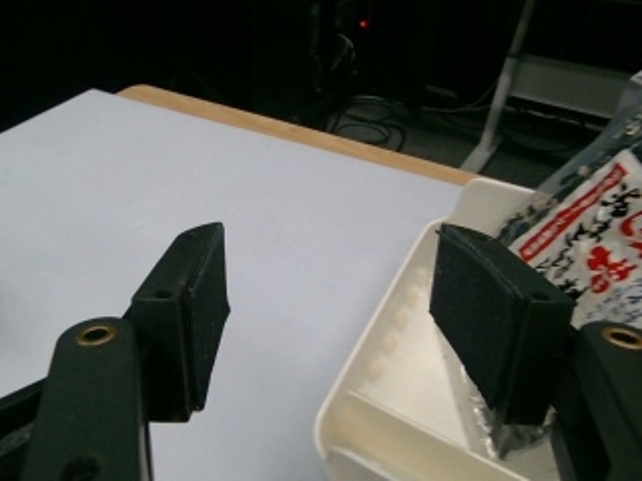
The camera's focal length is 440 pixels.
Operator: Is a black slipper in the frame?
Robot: no
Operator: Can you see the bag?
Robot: yes
